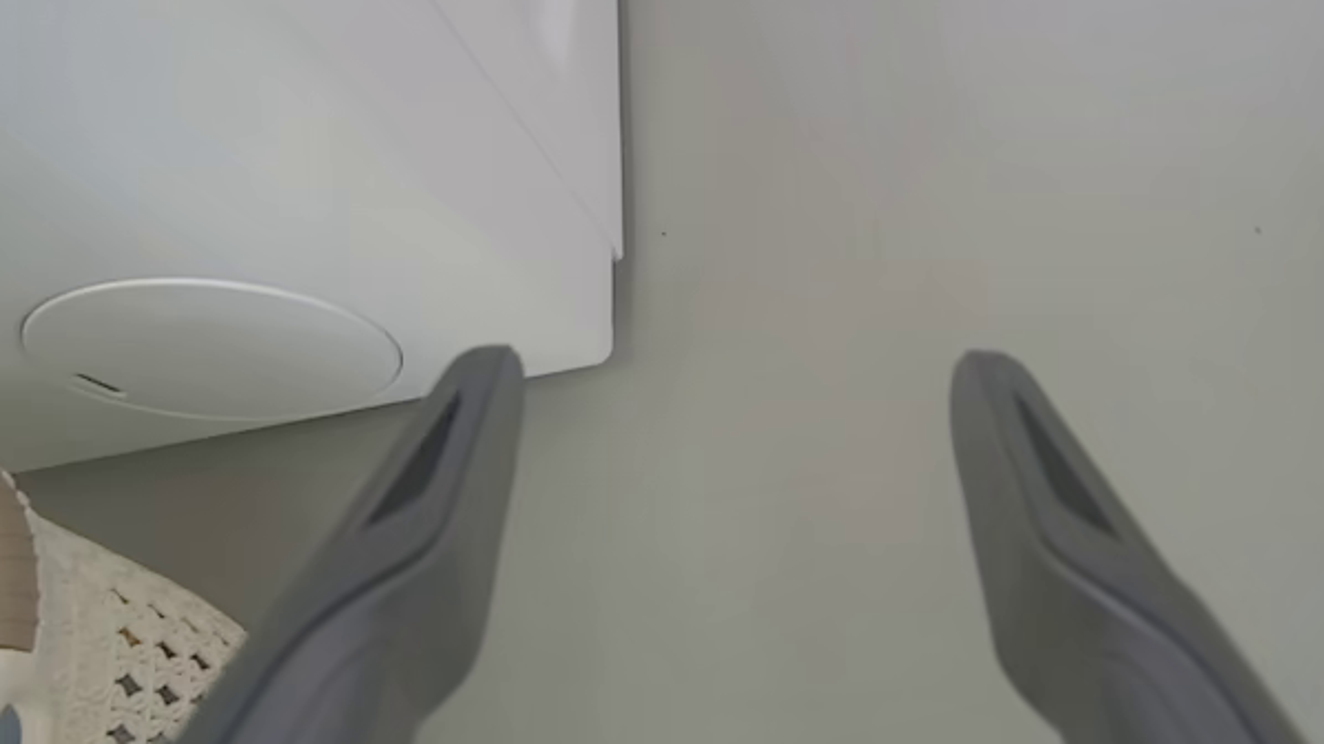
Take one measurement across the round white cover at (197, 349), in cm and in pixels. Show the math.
Real size: about 10.9 cm
Opposite edges: (20, 341), (400, 360)
Size in pixels = sqrt((400 - 20)^2 + (360 - 341)^2) = 380 px
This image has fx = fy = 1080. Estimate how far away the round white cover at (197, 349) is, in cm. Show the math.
Distance from the camera = focal length * real size / size in pixels = 1080 * 10.9 / 380 = 31.0 cm
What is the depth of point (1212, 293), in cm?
34.1
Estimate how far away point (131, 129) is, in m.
0.236
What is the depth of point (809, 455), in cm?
35.7
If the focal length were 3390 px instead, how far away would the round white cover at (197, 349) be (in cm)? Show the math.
Distance from the camera = focal length * real size / size in pixels = 3390 * 10.9 / 380 = 97.2 cm
